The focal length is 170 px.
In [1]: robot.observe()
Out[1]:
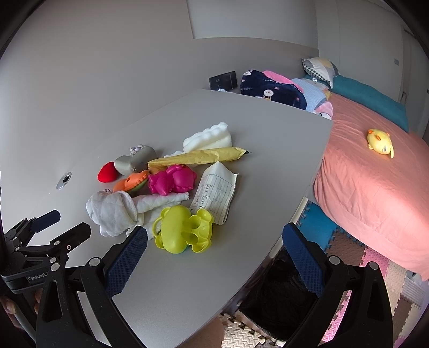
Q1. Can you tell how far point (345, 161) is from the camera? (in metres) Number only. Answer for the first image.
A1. 0.603

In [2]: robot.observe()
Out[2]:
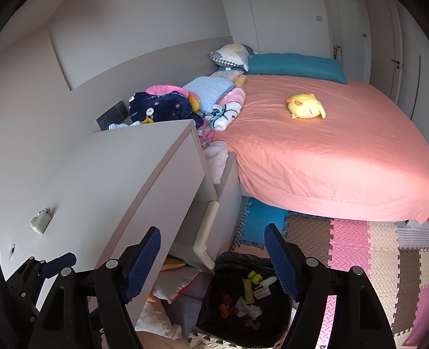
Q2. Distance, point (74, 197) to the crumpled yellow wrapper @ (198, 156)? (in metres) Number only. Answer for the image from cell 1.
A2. 0.290

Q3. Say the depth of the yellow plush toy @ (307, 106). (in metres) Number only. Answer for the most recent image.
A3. 0.765

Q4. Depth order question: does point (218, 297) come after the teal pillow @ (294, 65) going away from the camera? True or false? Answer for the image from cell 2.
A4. False

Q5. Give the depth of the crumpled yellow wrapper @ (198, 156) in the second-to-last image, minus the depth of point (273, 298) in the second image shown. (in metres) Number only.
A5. -0.383

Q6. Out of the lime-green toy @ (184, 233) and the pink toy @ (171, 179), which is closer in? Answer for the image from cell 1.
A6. lime-green toy

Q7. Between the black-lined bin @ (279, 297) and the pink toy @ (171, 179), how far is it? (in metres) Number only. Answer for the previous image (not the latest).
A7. 0.801

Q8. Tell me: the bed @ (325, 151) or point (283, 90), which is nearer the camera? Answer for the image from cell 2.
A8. bed @ (325, 151)

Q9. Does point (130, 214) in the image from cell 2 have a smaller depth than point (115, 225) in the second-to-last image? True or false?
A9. False

